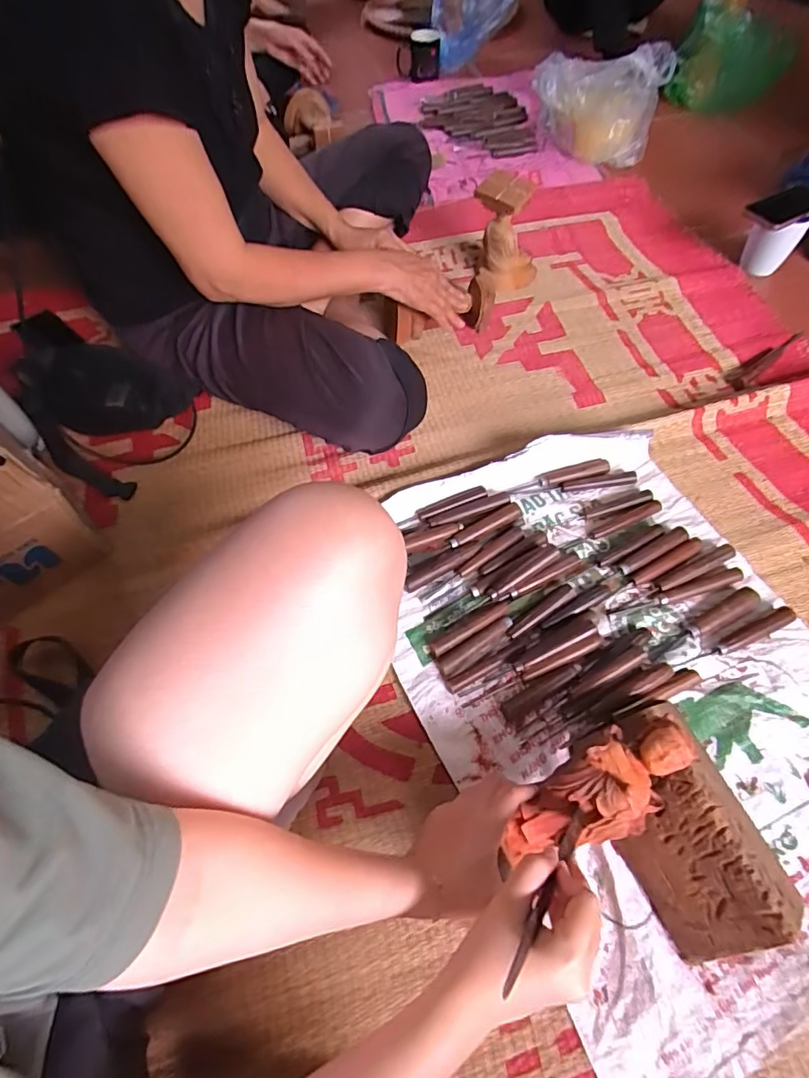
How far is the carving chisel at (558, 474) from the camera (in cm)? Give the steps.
Endpoints: (507, 491), (609, 465)
True size ~ 15.6 cm
Size in pixels = sqrt((609 - 507)**2 + (491 - 465)**2) = 105 px
Focal length ~ 510 px
Depth = focal length * true size / size in pixels = 510 * 15.6 / 105 = 75.8 cm
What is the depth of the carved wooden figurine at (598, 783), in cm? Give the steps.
Endpoints: (661, 716), (513, 867)
True size ~ 19.7 cm
Size in pixels = sqrt((661 - 513)**2 + (867 - 716)**2) = 211 px
Depth = focal length * true size / size in pixels = 510 * 19.7 / 211 = 47.6 cm
